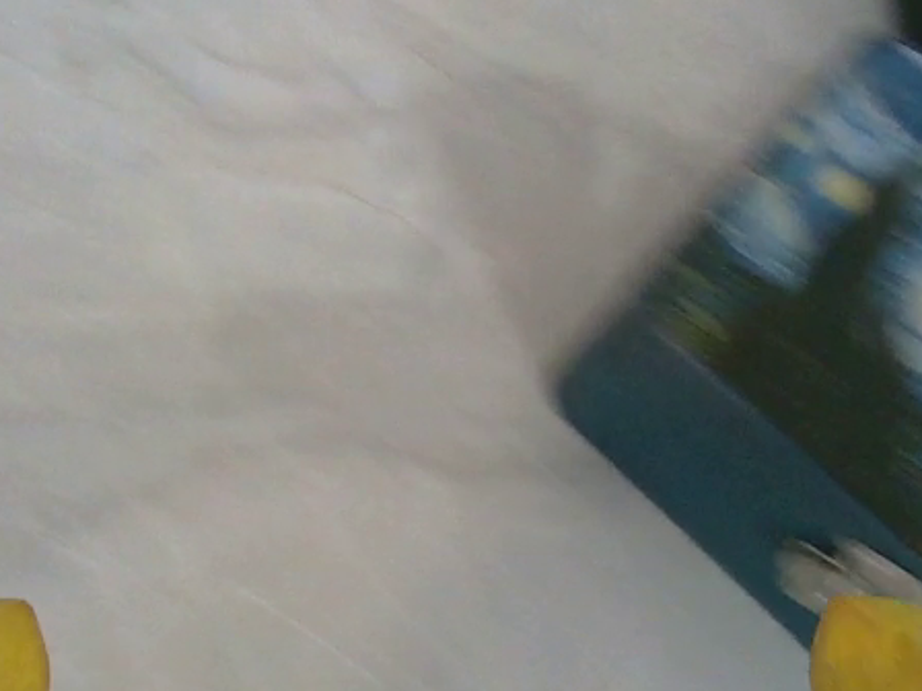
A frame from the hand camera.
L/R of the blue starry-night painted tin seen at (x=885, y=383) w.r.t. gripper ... Right
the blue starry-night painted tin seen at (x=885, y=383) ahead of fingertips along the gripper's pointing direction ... 0.092 meters
